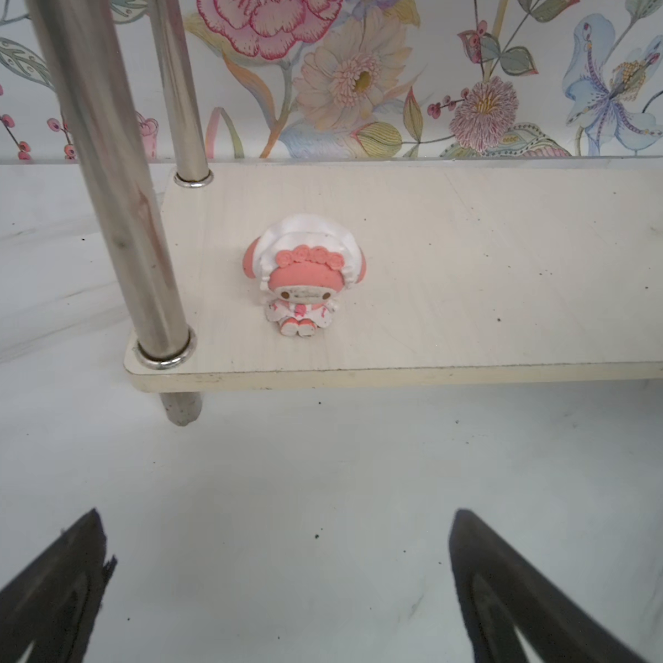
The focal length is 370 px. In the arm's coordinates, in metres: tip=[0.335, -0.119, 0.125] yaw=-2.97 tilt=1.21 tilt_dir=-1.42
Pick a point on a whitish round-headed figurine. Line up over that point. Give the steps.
Whitish round-headed figurine: pixel (302, 275)
Spot straight below the gripper: (267, 605)
Error right in the picture ≈ 0.011 m
Error up in the picture ≈ 0.104 m
Picture right, in the arm's axes = (cos(yaw), sin(yaw)) = (cos(-2.97), sin(-2.97)) = (-0.985, -0.171)
Picture up, in the arm's axes = (-sin(yaw), cos(yaw)) = (0.171, -0.985)
Move = error right × picture right + error up × picture up = 0.011 × (-0.985, -0.171) + 0.104 × (0.171, -0.985) = (0.007, -0.104) m
Target = tip + move = (0.335, -0.119) + (0.007, -0.104) = (0.342, -0.223) m
Length of the move = √(0.007² + (-0.104)²) = 0.104 m
Lined up before moving (within 0.02 m)? 0.104 ≥ 0.02, so no
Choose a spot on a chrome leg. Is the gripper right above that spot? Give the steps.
Chrome leg: pixel (127, 201)
Spot straight below the gripper: (267, 605)
Error right in the picture ≈ -0.056 m
Error up in the picture ≈ 0.092 m
Picture right, in the arm's axes = (cos(yaw), sin(yaw)) = (cos(-2.97), sin(-2.97)) = (-0.985, -0.171)
Picture up, in the arm's axes = (-sin(yaw), cos(yaw)) = (0.171, -0.985)
Move = error right × picture right + error up × picture up = -0.056 × (-0.985, -0.171) + 0.092 × (0.171, -0.985) = (0.071, -0.081) m
Target = tip + move = (0.335, -0.119) + (0.071, -0.081) = (0.406, -0.200) m
Length of the move = √(0.071² + (-0.081)²) = 0.108 m
Lined up (within 0.02 m)? 0.108 ≥ 0.02, so no
